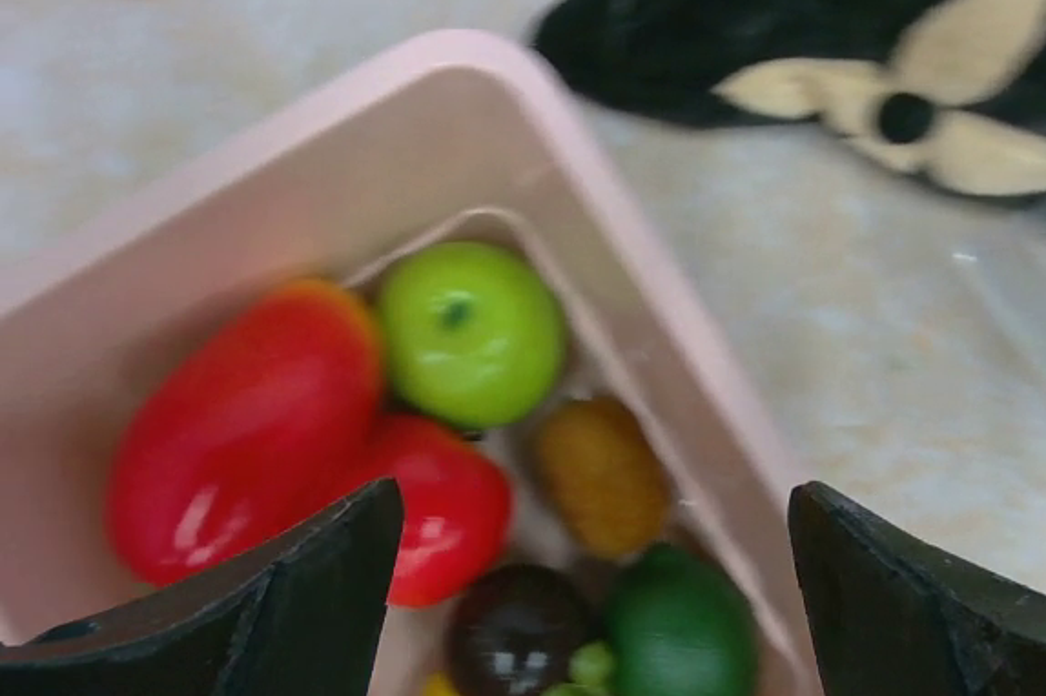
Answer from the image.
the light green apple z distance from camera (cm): 26.9
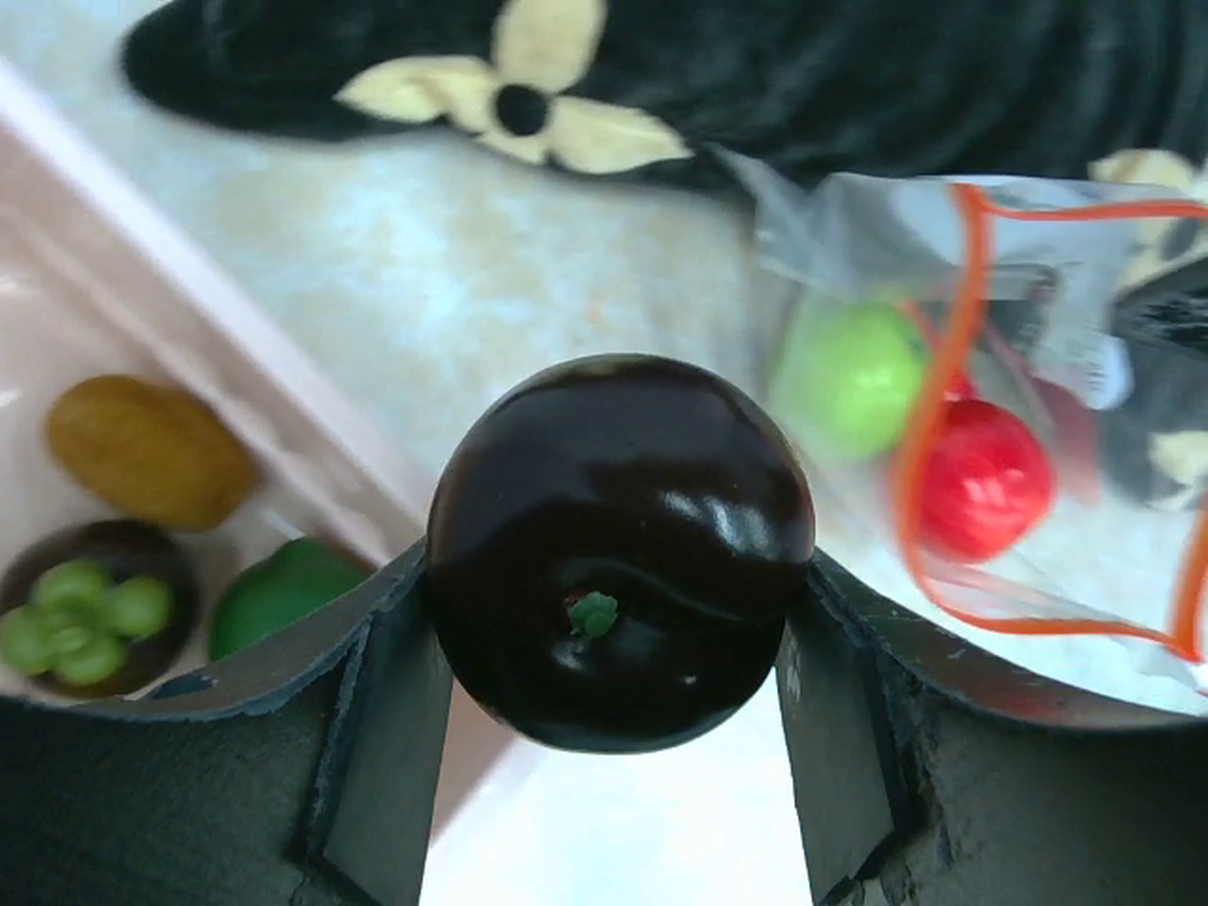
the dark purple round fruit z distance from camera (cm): 10.5
